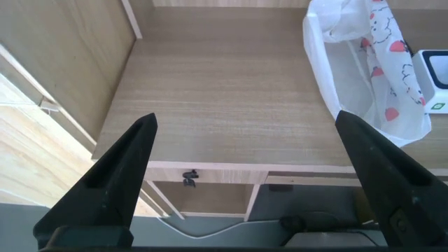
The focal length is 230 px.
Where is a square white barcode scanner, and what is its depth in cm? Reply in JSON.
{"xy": [430, 59], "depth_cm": 45.2}
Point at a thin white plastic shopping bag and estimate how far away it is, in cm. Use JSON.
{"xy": [355, 45], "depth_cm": 55.4}
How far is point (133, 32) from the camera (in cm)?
57.4
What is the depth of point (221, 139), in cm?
43.0
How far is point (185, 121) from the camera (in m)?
0.451
